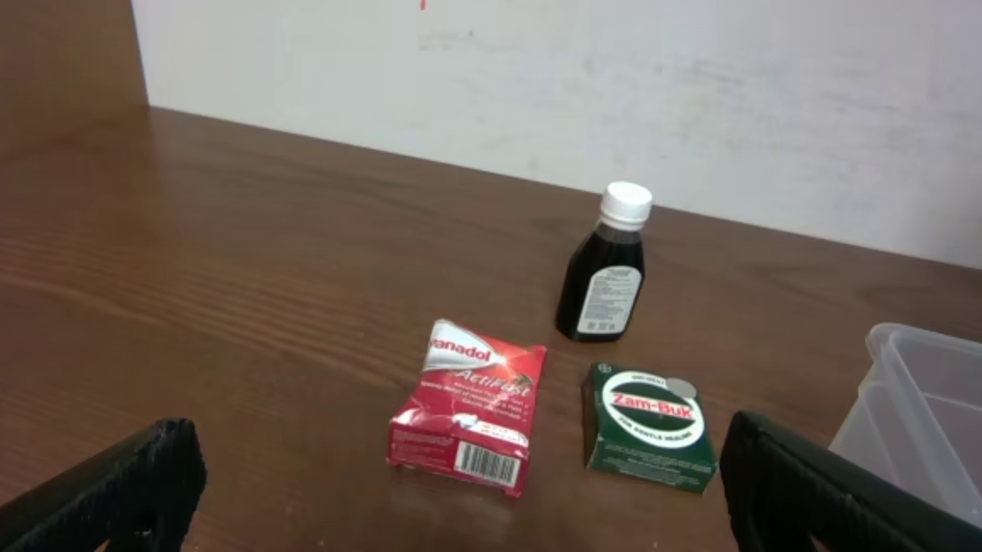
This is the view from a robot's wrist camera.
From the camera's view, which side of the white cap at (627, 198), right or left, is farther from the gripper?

Right

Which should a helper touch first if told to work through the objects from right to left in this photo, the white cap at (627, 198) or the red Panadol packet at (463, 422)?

The white cap

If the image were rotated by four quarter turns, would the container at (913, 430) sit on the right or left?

Right

